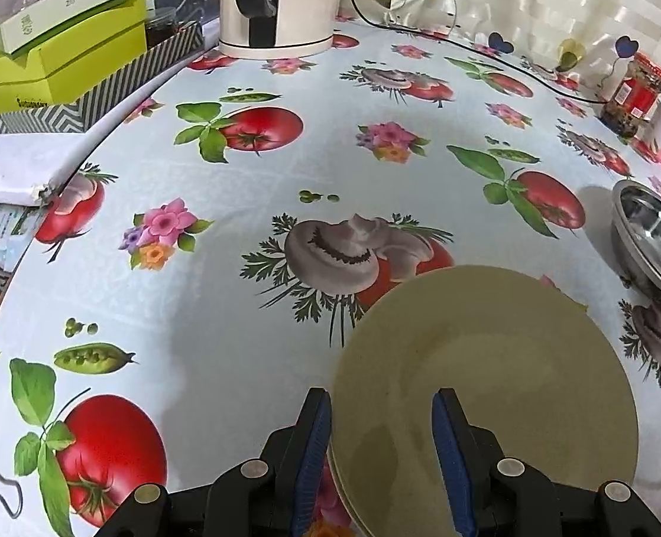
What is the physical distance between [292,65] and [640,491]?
0.475 meters

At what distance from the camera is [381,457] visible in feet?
0.385

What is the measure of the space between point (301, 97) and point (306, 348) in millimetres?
239

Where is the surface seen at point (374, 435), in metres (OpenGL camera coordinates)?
(0.015, -0.061, -0.122)

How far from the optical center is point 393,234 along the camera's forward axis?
0.216 meters

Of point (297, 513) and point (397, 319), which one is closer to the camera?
point (297, 513)

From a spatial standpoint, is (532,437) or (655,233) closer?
(532,437)

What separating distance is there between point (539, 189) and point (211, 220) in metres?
0.251

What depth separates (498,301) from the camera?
0.522 feet

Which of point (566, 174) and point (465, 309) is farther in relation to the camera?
point (566, 174)

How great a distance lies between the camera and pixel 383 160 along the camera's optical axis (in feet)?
0.846

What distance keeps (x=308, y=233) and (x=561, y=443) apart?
17.4 cm

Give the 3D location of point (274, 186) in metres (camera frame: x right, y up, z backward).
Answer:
(-0.038, 0.054, -0.233)

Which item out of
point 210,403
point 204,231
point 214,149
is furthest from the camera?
point 214,149

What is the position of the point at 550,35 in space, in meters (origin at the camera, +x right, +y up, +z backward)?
(0.333, 0.396, -0.421)

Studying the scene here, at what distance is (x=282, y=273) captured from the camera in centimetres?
19.5

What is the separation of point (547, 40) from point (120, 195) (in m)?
0.623

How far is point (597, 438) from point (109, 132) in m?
0.446

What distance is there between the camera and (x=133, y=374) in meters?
0.157

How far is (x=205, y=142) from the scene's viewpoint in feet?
0.856

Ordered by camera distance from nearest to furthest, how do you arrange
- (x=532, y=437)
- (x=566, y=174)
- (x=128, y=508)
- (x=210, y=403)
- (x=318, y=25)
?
(x=128, y=508) < (x=532, y=437) < (x=210, y=403) < (x=566, y=174) < (x=318, y=25)

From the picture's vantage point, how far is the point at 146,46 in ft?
1.130

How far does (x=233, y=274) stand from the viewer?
0.632 ft
